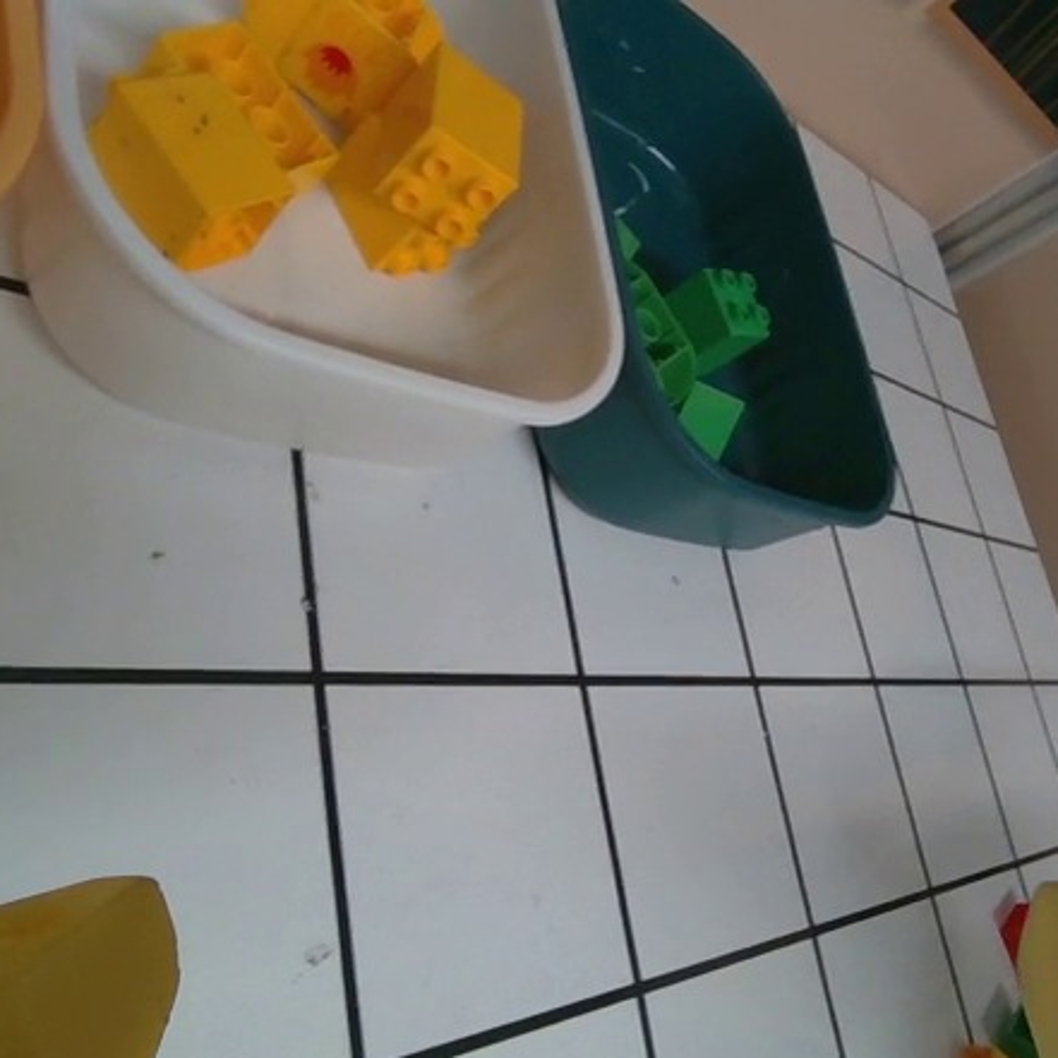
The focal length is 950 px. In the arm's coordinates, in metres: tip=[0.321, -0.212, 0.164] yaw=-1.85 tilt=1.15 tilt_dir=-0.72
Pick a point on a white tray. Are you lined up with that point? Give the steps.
White tray: pixel (301, 385)
Where the gripper would land if lowered vertically: (69, 1017)
Error right in the picture ≈ 0.001 m
Error up in the picture ≈ 0.134 m
Picture right, in the arm's axes = (cos(yaw), sin(yaw)) = (cos(-1.85), sin(-1.85)) = (-0.276, -0.961)
Picture up, in the arm's axes = (-sin(yaw), cos(yaw)) = (0.961, -0.276)
Move = error right · picture right + error up · picture up = 0.001 · (-0.276, -0.961) + 0.134 · (0.961, -0.276) = (0.128, -0.038) m
Goal = tip + move = (0.321, -0.212) + (0.128, -0.038) = (0.449, -0.250) m
Distance to move = √(0.128² + (-0.038)²) = 0.134 m
Lined up (within 0.02 m)? 0.134 ≥ 0.02, so no
